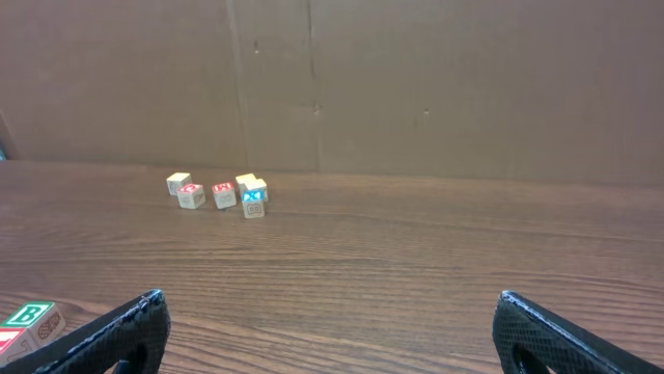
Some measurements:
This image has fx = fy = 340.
Sideways and up-down adjustment to point the claw at the green-faced wooden cube at pixel (37, 317)? Report lengths in inches. Just the number. Use signs: + is right and down.
(-10.6, +6.6)
Depth to the green-faced wooden cube at pixel (37, 317), please. Report lengths in inches. Just the number.
12.1
